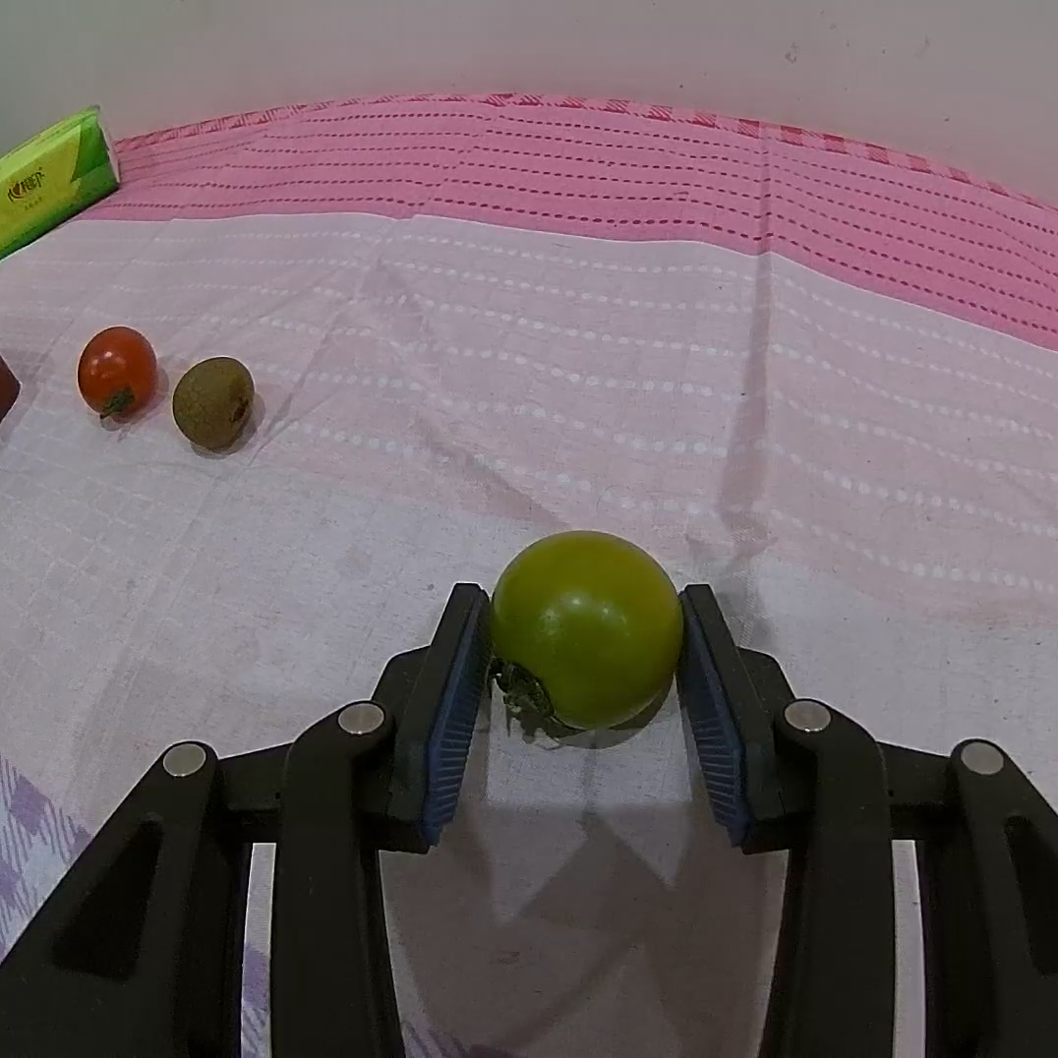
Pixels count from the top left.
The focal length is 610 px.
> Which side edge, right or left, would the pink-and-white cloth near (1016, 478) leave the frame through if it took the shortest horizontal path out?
Right
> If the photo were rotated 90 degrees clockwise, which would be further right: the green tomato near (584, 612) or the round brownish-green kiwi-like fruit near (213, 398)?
The round brownish-green kiwi-like fruit
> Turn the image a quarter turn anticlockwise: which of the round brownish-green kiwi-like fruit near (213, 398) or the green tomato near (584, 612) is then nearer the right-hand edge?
The green tomato
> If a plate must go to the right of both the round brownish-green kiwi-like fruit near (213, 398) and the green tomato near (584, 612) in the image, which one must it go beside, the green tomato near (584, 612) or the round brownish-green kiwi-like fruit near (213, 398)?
The green tomato
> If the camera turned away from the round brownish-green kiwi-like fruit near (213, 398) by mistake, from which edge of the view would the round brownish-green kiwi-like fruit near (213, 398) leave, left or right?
Left
